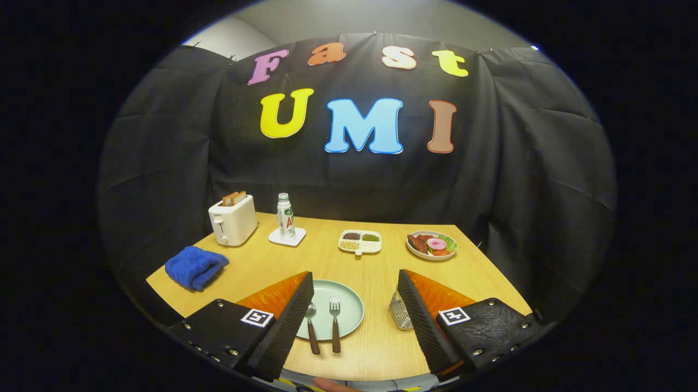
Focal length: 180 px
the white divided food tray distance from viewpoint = 63.0 centimetres
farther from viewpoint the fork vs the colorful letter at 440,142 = the colorful letter
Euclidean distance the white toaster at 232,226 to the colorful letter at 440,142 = 99.1 centimetres
